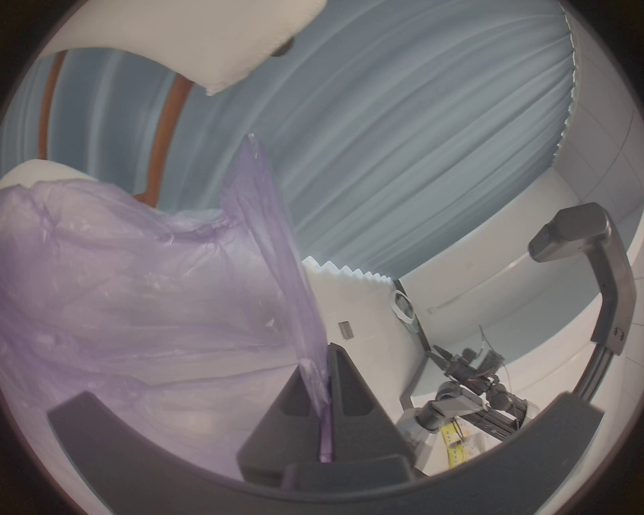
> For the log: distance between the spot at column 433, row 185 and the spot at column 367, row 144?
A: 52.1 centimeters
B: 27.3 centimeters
A
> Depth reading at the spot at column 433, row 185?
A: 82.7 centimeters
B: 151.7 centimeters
A
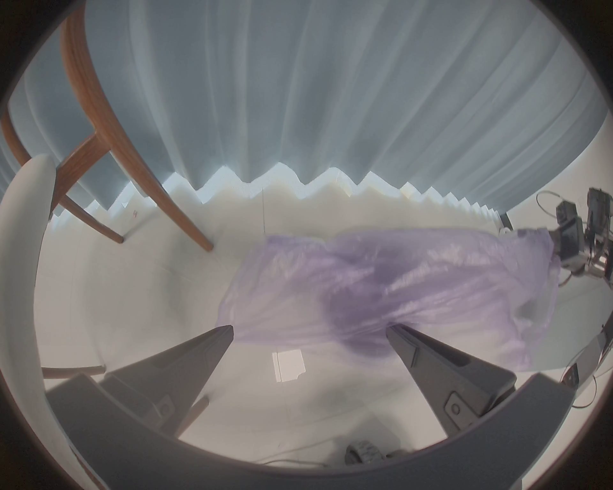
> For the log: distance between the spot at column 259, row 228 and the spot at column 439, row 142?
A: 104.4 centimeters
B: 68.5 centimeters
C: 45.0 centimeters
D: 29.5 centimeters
B
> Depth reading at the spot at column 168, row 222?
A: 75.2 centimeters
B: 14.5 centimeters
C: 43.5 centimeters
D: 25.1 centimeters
C
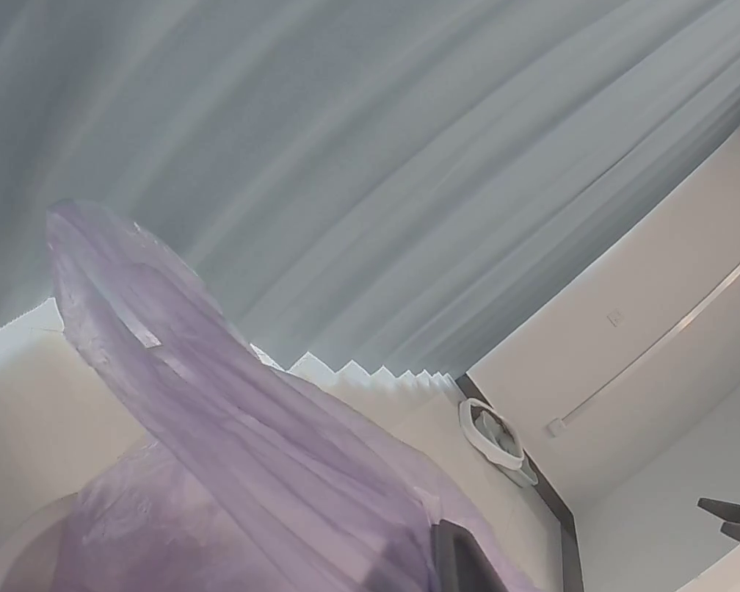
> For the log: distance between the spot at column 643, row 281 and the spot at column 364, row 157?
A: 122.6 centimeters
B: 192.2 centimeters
B
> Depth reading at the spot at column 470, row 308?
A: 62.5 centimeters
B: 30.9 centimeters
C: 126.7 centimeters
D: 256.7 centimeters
C
